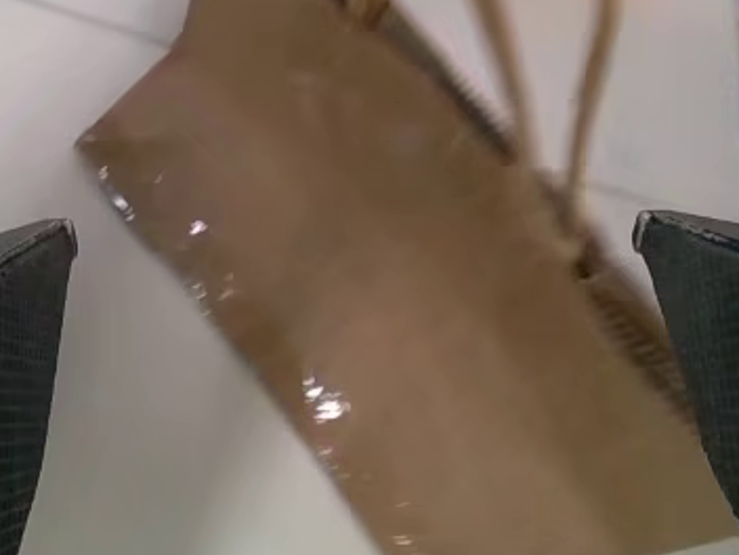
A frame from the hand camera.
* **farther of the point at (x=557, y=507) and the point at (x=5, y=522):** The point at (x=557, y=507).
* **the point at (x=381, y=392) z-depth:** 26.4 centimetres.
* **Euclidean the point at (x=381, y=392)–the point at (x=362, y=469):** 2.7 centimetres.
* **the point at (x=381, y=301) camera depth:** 25.7 centimetres.
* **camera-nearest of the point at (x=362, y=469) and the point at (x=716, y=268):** The point at (x=716, y=268).
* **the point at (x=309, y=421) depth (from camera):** 27.8 centimetres.
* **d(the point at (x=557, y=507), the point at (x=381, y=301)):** 7.4 centimetres.
